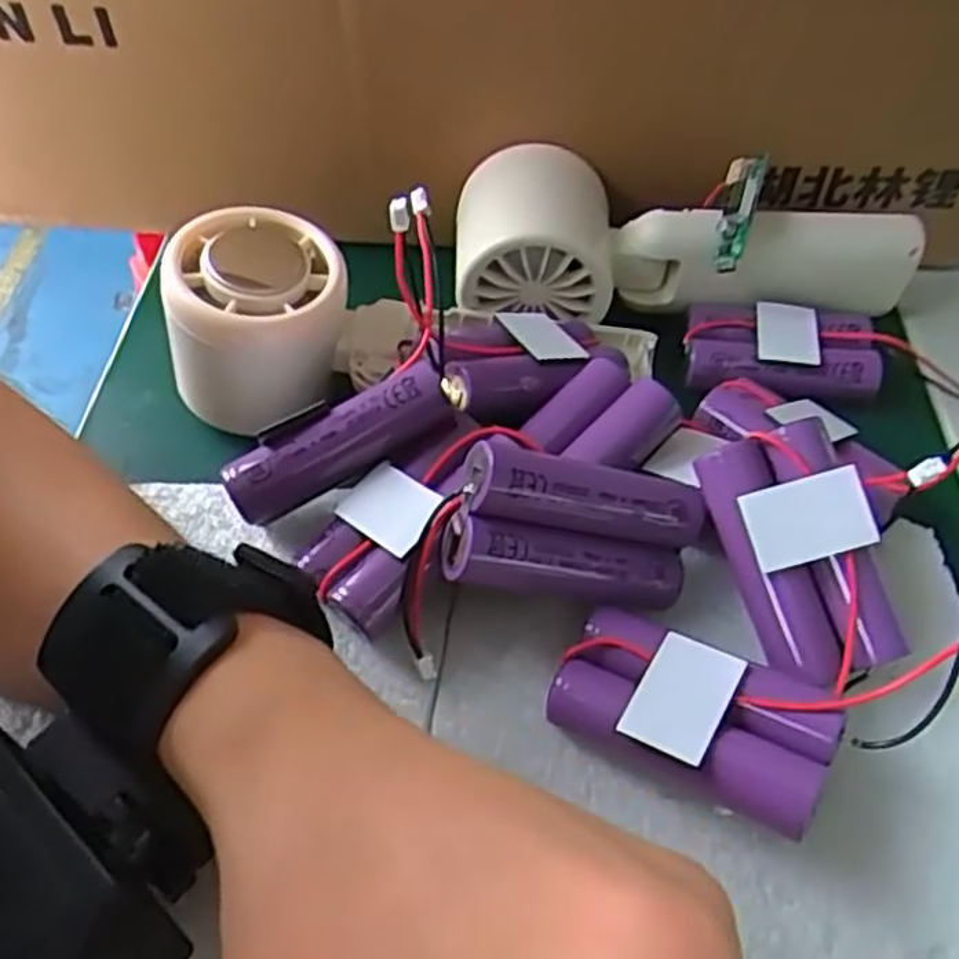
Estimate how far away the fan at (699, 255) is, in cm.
31.7
